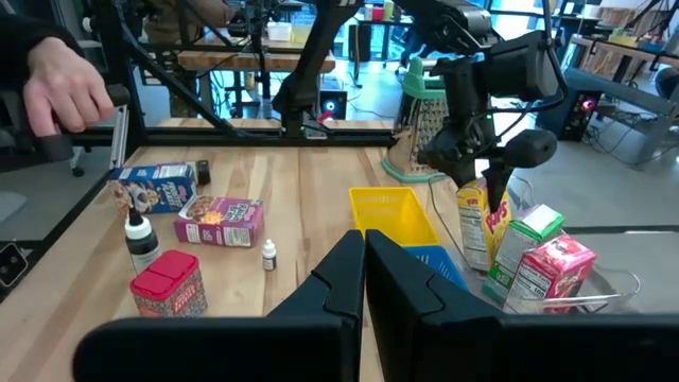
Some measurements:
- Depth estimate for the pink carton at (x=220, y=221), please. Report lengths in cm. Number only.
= 51.6
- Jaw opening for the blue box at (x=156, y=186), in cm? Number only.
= 7.9
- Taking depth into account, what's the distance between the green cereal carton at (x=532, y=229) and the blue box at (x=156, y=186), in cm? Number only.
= 54.8
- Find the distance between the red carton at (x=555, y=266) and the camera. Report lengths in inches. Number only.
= 13.9
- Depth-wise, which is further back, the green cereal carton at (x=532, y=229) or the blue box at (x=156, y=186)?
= blue box
